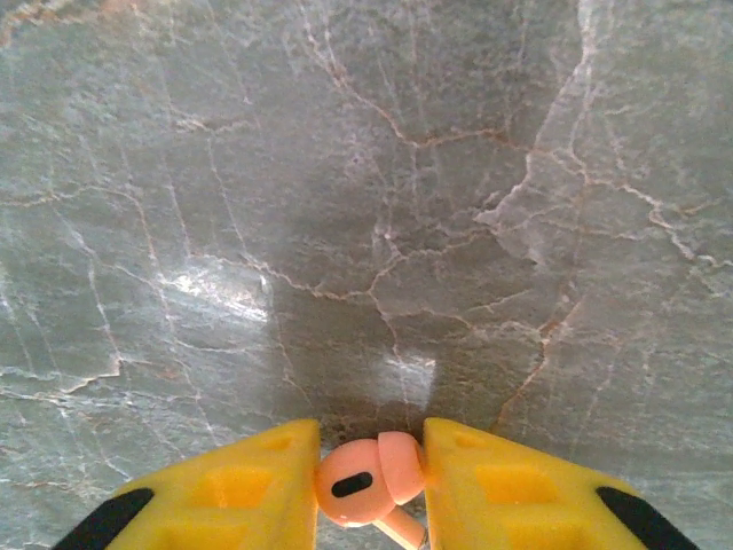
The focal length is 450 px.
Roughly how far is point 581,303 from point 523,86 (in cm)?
3.7

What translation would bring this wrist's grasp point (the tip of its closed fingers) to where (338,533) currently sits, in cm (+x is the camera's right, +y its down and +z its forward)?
(-0.8, 2.9, 1.5)

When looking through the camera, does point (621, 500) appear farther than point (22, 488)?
No

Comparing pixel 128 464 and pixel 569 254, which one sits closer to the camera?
pixel 569 254

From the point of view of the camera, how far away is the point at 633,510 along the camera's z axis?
0.190ft

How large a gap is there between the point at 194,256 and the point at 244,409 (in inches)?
1.40

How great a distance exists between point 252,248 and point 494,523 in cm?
5.6

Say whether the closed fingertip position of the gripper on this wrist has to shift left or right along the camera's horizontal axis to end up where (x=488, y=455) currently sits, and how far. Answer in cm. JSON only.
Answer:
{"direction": "right", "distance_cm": 1.9}

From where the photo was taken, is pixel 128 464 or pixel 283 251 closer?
pixel 283 251

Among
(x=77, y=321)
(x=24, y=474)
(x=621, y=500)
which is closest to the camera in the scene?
(x=621, y=500)

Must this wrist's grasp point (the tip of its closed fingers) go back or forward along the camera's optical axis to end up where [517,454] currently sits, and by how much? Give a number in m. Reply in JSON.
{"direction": "back", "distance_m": 0.020}

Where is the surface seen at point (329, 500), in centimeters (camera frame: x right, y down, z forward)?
(-0.8, 4.5, 8.7)

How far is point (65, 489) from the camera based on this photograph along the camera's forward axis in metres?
0.12

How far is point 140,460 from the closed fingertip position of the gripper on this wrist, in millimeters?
59

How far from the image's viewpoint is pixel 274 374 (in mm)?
90

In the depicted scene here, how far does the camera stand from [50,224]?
0.272ft

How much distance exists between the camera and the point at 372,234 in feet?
0.25

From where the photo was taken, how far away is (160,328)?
8.9 centimetres

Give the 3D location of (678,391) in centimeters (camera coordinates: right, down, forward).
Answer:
(5.5, 2.2, 8.0)

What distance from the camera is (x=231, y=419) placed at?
0.319 feet

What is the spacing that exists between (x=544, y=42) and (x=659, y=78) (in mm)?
16

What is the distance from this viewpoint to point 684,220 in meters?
0.07

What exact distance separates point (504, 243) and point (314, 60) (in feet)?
0.13

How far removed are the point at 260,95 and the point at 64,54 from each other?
1.26 inches

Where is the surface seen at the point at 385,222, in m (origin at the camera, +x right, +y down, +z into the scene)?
(0.002, -0.008, 0.074)

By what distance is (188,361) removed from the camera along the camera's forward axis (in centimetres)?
9.2

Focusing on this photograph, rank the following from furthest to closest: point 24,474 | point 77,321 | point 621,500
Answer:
point 24,474
point 77,321
point 621,500
